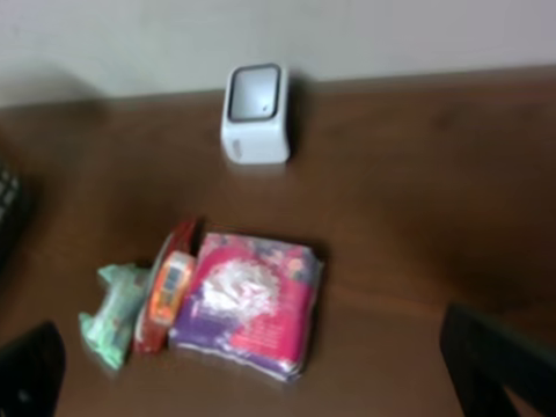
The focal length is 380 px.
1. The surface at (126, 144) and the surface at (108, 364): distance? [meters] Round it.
about 0.37 meters
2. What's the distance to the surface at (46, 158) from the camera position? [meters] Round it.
about 0.68 meters
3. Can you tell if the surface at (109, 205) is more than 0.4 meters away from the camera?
yes
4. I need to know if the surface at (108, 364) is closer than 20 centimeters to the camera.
no
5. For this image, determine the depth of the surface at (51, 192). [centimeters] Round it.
about 62 centimeters
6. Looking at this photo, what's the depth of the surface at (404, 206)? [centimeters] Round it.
about 44 centimeters
